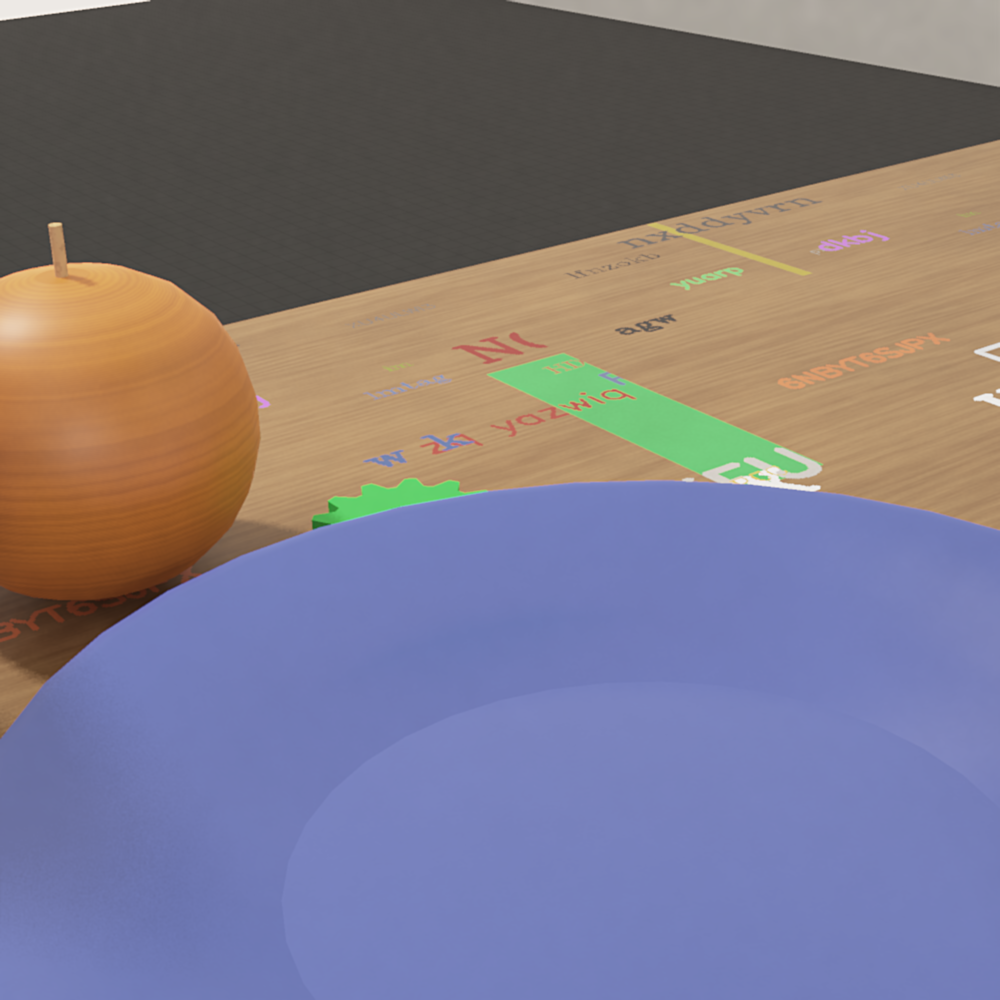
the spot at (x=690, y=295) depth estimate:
53.7 cm
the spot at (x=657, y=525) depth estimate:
34.8 cm
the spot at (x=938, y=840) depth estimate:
27.9 cm
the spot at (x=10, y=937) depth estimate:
23.4 cm
